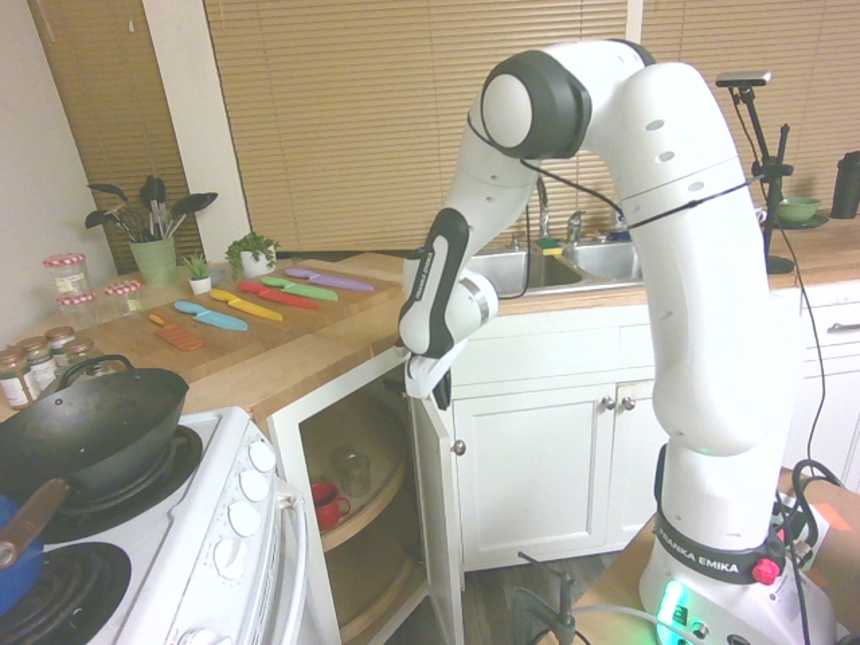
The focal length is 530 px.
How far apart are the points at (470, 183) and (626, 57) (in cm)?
22.9
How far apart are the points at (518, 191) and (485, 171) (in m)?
0.052
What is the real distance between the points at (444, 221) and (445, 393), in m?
0.441
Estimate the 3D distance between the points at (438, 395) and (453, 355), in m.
0.088
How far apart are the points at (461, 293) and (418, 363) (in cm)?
16.9
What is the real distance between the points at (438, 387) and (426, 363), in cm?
10.4
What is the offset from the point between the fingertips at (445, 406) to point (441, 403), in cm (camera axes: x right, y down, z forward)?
-0.9, -0.8, -1.5
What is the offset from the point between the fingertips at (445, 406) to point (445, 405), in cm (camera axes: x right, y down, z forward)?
-0.1, -0.6, -1.9
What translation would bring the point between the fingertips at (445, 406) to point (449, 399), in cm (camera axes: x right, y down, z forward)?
0.8, -1.6, -1.2
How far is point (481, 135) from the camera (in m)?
0.658
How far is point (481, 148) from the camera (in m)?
0.664
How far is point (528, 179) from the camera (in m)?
0.682
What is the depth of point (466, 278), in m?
0.871
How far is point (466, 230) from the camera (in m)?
0.705
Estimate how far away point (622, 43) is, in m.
0.584
